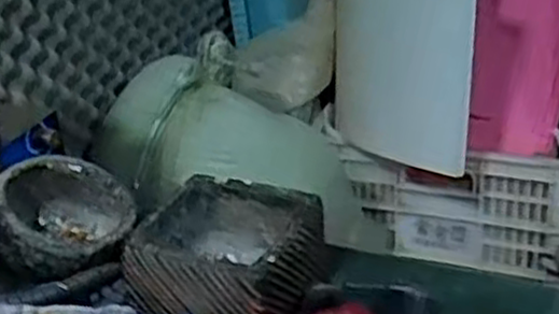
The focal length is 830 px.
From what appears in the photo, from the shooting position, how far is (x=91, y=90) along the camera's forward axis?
3.368 feet

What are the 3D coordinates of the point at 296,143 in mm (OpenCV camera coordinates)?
(23, -19, 1145)

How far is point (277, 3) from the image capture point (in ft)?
4.157

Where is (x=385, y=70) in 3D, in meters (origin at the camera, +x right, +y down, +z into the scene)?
(0.162, -0.134, 1.298)

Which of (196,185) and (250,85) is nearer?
(196,185)

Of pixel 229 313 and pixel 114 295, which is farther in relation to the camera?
pixel 114 295

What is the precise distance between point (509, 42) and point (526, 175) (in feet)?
0.776

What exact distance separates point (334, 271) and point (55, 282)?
192 mm

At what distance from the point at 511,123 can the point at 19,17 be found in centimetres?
80.4

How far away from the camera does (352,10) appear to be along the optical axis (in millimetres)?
1236

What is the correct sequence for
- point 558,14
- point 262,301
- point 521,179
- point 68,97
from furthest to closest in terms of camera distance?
point 558,14
point 521,179
point 68,97
point 262,301

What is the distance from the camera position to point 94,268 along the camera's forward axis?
22.35 inches

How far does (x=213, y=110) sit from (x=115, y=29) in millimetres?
178

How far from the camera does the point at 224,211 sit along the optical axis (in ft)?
1.958

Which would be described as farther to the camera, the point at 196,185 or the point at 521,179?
the point at 521,179

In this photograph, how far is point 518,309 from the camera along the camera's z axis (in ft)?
1.809

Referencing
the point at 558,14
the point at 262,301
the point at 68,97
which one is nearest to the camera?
the point at 262,301

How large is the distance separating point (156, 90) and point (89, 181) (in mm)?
385

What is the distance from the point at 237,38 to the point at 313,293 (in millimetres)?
841

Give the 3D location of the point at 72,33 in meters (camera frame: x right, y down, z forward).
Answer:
(-0.249, -0.149, 0.980)

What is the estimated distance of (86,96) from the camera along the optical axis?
1.020 meters

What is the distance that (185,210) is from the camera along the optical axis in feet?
1.950

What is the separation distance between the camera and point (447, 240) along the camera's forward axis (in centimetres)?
133.4
